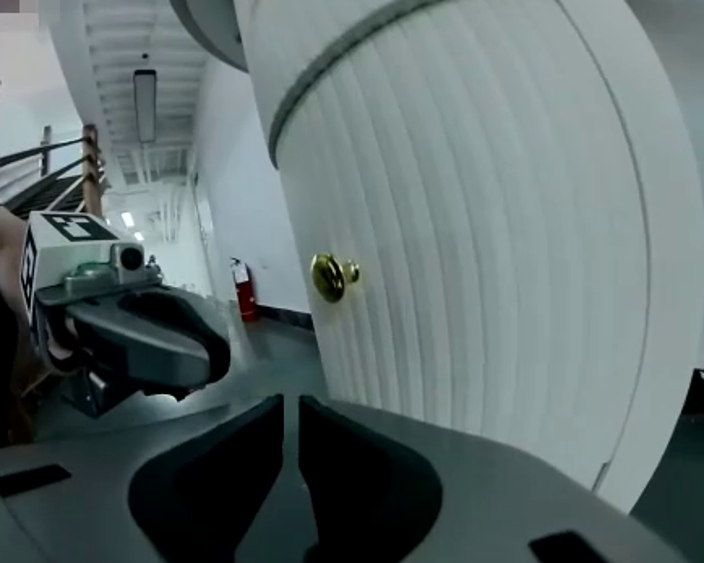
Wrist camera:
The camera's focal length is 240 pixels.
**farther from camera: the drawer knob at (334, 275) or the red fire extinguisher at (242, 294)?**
the red fire extinguisher

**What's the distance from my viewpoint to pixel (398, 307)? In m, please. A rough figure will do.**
approx. 0.12 m

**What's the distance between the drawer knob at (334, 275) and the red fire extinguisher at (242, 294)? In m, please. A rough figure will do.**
approx. 1.80 m

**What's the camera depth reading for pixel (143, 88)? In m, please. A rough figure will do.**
approx. 1.38 m

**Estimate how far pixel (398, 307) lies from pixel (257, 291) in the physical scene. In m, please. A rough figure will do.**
approx. 1.87 m

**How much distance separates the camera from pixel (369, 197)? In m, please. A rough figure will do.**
approx. 0.12 m

